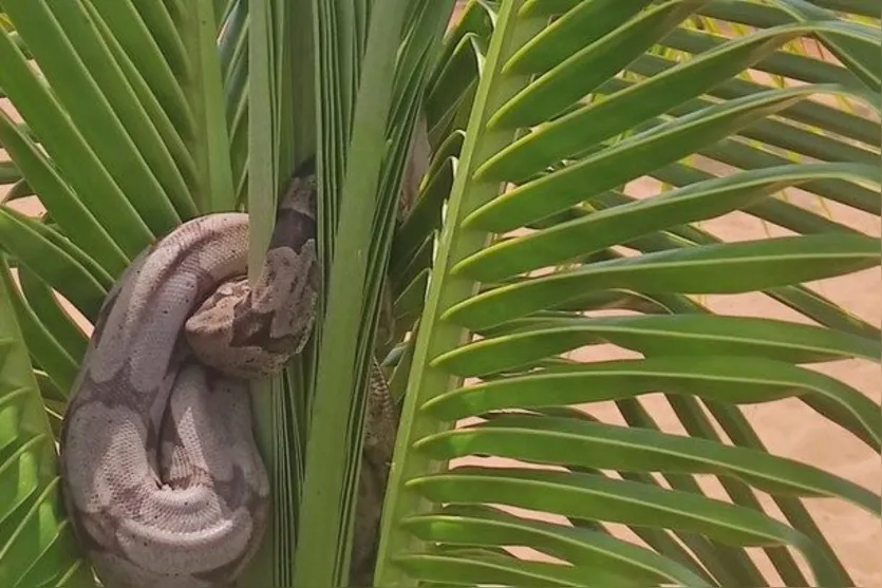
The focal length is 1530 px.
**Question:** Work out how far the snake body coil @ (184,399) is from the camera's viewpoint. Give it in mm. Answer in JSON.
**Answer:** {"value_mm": 962}

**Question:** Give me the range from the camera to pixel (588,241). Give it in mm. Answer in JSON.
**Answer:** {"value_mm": 803}

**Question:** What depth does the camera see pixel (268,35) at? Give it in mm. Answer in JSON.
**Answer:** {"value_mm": 869}

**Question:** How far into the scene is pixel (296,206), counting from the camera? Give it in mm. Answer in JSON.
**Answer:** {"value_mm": 947}

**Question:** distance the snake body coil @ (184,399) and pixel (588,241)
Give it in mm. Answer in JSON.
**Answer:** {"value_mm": 303}

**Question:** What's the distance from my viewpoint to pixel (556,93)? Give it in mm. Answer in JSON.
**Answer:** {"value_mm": 837}

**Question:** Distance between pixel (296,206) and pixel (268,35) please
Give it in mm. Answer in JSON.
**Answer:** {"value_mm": 122}

